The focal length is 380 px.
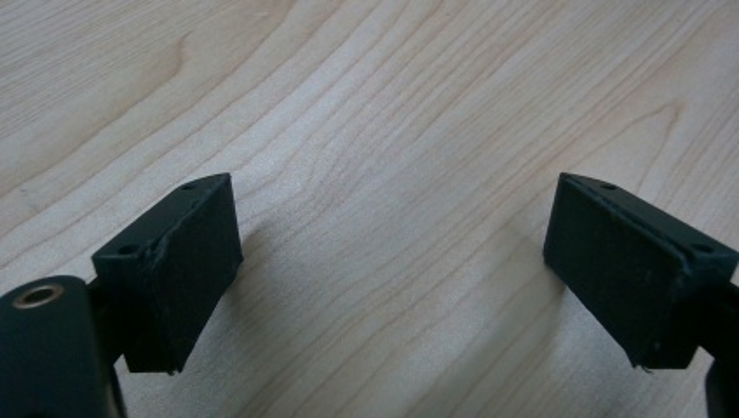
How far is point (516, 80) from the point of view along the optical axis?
126 mm

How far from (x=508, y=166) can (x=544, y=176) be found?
0.011 m

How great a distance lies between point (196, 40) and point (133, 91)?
2.7 cm

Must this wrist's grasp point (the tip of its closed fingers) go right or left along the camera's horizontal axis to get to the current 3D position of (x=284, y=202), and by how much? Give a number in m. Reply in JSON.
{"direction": "left", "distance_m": 0.029}

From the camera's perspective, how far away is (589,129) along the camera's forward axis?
4.67 inches

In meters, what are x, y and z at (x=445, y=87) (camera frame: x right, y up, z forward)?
(0.025, 0.040, 0.124)

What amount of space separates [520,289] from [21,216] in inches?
5.41

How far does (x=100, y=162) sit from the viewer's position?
111 mm

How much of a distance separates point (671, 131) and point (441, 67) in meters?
0.076

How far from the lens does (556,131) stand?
118mm

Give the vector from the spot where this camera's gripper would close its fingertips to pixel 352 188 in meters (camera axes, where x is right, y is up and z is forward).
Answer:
(-0.010, 0.001, 0.002)

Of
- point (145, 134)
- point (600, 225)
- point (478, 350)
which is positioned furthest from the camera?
point (145, 134)

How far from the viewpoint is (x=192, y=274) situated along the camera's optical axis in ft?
0.228

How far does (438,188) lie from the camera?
0.110m

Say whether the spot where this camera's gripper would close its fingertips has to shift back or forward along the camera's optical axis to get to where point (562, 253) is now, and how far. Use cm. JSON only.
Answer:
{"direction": "back", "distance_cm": 2.1}

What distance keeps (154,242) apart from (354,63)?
91mm

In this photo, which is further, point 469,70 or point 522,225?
point 469,70

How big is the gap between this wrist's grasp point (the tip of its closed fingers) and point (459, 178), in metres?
0.022

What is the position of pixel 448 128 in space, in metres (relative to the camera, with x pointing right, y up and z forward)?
(0.025, 0.025, 0.118)

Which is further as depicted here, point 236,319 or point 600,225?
point 236,319

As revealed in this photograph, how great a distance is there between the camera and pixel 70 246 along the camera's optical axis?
10.1 centimetres

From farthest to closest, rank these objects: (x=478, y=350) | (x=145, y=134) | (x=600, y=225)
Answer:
(x=145, y=134) > (x=478, y=350) > (x=600, y=225)

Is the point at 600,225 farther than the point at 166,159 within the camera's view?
No

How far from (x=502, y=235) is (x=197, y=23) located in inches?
4.92

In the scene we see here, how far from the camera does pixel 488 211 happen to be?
4.23 inches

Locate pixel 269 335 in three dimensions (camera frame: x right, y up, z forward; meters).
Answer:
(-0.025, -0.031, 0.094)

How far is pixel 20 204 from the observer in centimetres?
10.5
